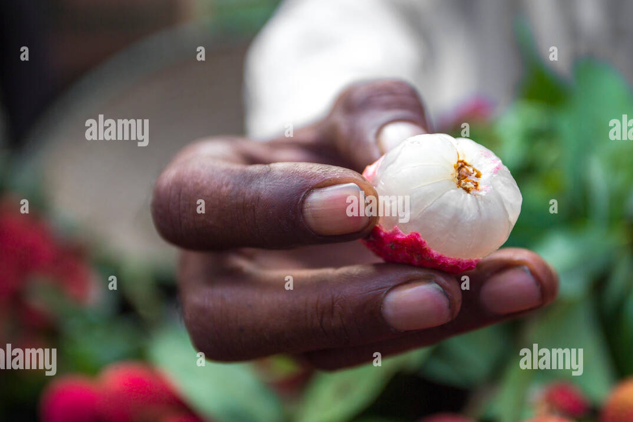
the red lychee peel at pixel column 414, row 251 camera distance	20.0 centimetres
